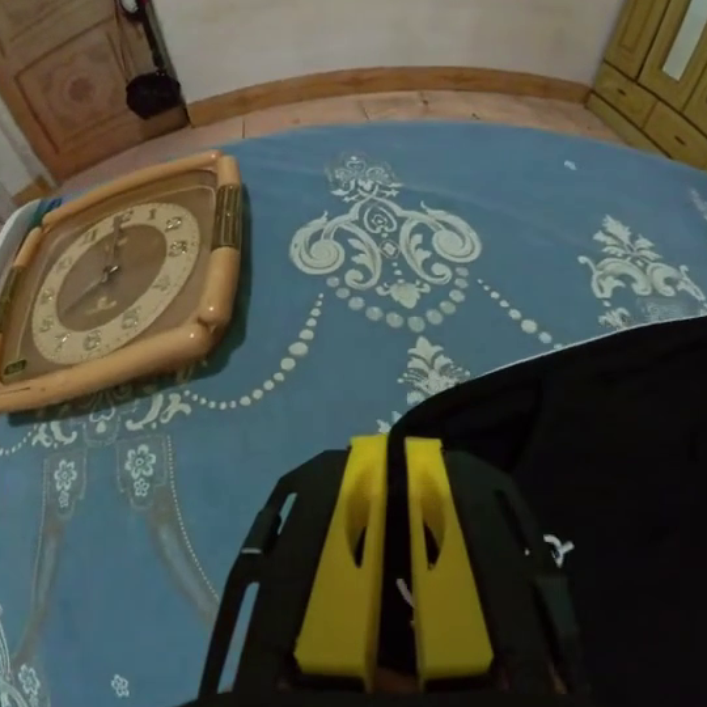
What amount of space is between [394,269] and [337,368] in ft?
0.488

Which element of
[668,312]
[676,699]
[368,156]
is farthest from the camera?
[368,156]

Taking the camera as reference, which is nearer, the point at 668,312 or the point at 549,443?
the point at 549,443

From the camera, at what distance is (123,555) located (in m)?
0.292

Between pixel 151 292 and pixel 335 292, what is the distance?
22.1 centimetres

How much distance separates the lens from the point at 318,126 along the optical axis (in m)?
0.631

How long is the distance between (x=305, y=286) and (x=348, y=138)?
0.340m

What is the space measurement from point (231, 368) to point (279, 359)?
0.054 m

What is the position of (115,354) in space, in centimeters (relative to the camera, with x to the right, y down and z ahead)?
(-23.7, -1.2, 33.4)

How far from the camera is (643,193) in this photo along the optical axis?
21.93 inches

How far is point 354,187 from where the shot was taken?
0.528m

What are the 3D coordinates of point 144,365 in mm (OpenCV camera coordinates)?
(-204, 2, 336)

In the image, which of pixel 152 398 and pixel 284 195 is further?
pixel 284 195

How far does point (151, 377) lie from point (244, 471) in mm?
166

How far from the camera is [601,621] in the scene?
220 millimetres

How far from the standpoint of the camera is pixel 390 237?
1.554ft

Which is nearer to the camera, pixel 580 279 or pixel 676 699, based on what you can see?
pixel 676 699

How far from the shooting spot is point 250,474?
12.98 inches

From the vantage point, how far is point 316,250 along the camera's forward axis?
468 mm

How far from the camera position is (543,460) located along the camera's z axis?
0.297 meters

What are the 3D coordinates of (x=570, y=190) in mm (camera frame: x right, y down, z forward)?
(343, -293, 534)

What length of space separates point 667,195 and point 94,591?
3.644 ft

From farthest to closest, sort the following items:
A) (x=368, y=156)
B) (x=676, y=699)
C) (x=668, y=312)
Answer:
(x=368, y=156), (x=668, y=312), (x=676, y=699)
